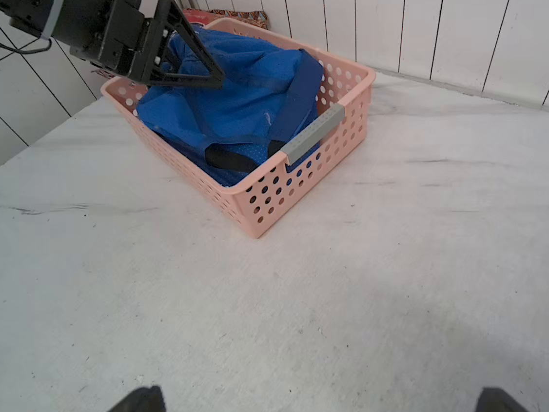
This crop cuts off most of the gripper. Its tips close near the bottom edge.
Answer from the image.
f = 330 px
sideways move needed to align with the basket seen at 257,206, in inches?
Answer:
Roughly 2.4 inches left for the basket seen at 257,206.
how far is the basket seen at 257,206 in front of gripper along the direction its pointing
Use inches.
Answer:
About 8.7 inches along the axis.
